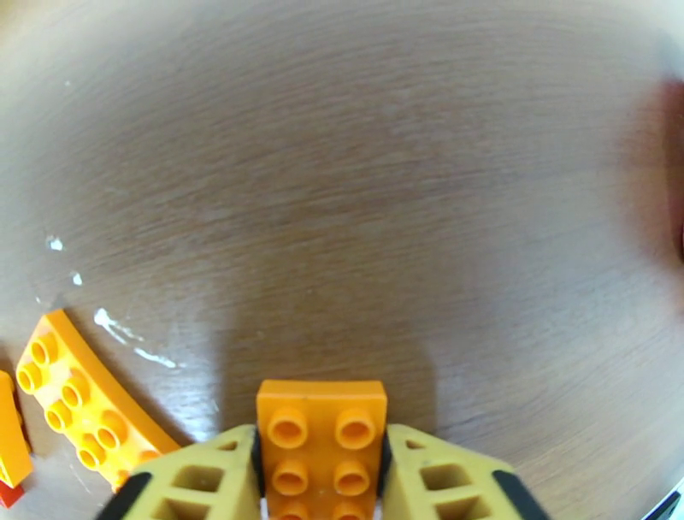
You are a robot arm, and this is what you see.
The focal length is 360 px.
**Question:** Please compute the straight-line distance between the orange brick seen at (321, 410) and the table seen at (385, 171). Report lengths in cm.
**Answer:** Estimated: 5.8 cm.

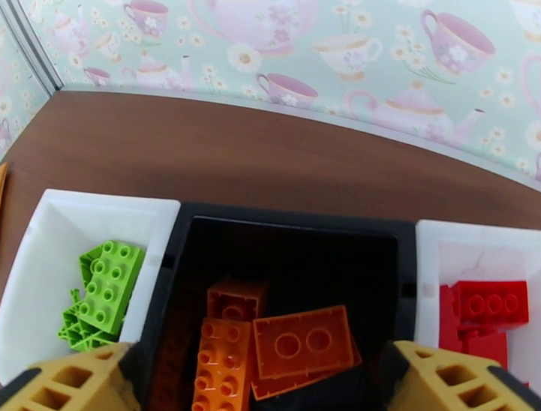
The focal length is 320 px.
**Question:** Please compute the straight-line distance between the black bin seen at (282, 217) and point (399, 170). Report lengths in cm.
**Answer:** Estimated: 15.0 cm.

